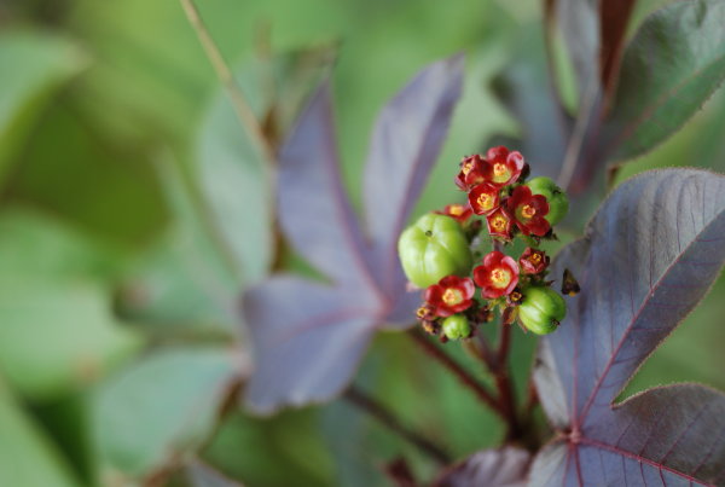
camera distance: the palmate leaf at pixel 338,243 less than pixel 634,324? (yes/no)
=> no
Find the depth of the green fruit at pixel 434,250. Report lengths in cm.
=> 17.5 centimeters
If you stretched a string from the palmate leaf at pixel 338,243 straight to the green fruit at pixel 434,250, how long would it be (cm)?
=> 6.1 centimeters
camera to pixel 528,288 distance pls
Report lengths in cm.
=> 16.9 centimeters
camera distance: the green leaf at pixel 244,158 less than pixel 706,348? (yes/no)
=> yes
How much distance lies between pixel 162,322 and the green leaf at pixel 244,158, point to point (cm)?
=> 5.0 centimeters
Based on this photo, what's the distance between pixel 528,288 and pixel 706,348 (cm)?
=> 18.7 centimeters
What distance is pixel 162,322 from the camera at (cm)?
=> 29.8 centimeters
